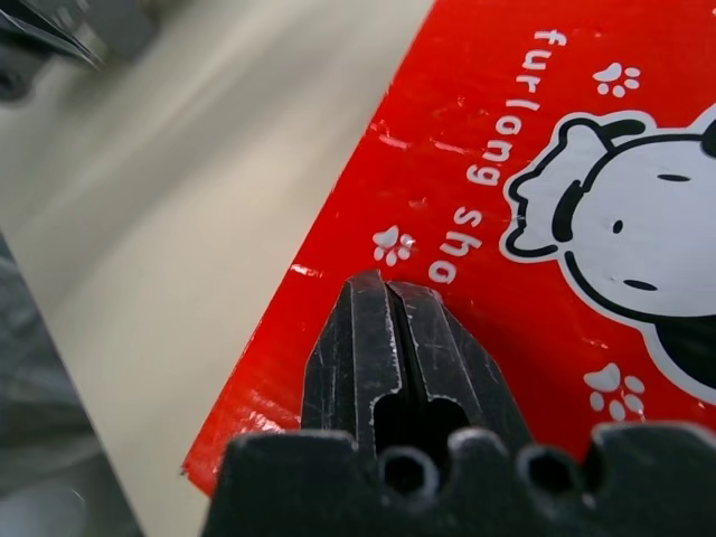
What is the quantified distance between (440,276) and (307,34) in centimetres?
24.0

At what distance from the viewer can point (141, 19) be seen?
0.362 metres

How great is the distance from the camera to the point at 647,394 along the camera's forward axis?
0.290 feet

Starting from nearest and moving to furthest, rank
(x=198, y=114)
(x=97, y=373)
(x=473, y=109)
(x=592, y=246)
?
(x=592, y=246)
(x=473, y=109)
(x=97, y=373)
(x=198, y=114)

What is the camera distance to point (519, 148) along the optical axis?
0.121 m

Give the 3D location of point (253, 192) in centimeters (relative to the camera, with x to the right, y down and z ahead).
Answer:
(-5.4, -4.1, 24.4)

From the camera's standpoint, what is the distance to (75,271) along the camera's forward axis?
0.275 m

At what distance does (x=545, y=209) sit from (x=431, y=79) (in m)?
0.057

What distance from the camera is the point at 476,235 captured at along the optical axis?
11.4 cm

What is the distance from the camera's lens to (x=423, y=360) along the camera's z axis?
67mm

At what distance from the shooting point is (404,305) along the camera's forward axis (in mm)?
82

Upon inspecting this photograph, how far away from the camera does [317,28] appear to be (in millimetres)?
288

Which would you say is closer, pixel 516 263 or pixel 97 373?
pixel 516 263

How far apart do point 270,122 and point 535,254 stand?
202mm

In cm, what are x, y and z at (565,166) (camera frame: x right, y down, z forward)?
(5.5, -2.6, 11.5)

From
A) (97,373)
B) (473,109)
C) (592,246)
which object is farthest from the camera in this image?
(97,373)

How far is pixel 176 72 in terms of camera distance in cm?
32.8

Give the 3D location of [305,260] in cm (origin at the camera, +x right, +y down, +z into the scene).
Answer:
(-1.3, -0.2, 12.8)

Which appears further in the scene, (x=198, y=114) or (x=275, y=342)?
(x=198, y=114)

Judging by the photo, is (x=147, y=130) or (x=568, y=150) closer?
(x=568, y=150)

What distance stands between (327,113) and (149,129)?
0.142 m

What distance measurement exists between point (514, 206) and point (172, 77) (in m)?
0.301

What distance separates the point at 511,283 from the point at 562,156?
0.039 metres
